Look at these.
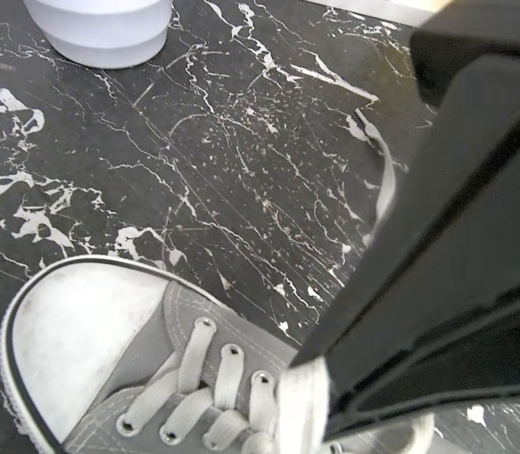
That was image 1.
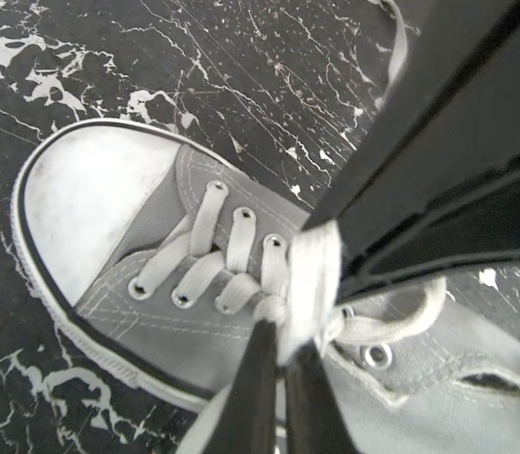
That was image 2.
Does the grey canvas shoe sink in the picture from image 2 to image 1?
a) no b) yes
b
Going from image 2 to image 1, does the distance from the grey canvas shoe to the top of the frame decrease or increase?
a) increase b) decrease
a
